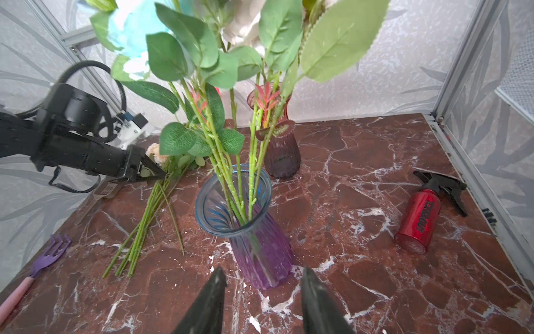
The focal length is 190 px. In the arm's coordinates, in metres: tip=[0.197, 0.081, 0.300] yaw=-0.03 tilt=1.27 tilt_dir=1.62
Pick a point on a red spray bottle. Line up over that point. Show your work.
Red spray bottle: pixel (418, 216)
Where the gripper would land: below the picture
Gap right in the picture ~ 0.230 m
Gap up in the picture ~ 0.145 m
Picture right, in the arm's axes = (cos(yaw), sin(yaw)) = (cos(-0.03), sin(-0.03)) = (1.000, -0.030)
Picture up, in the arm's axes = (-sin(yaw), cos(yaw)) = (0.030, 1.000)
Move = gap right * picture right + gap up * picture up = 0.230 * (1.000, -0.030) + 0.145 * (0.030, 1.000) = (0.234, 0.138) m
New position = tip + move = (0.197, 0.081) + (0.234, 0.138) = (0.431, 0.219) m
Length of the move = sqrt(0.234**2 + 0.138**2) = 0.272 m
Lined up before the move (within 0.02 m)? 0.272 >= 0.02, so no
